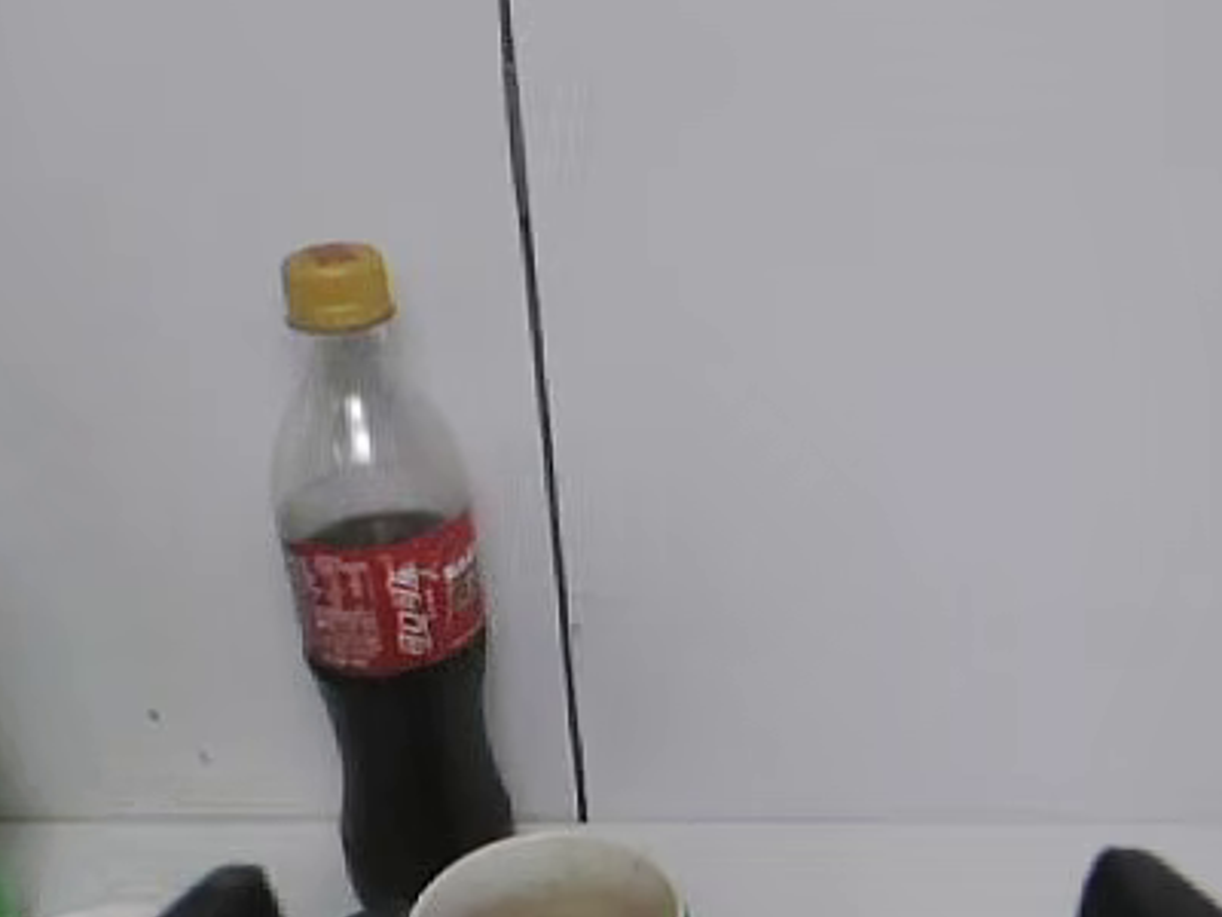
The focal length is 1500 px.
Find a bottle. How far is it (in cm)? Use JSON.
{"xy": [371, 493], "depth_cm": 43.7}
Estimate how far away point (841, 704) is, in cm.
53.0
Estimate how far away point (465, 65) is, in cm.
42.0
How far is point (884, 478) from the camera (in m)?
0.482
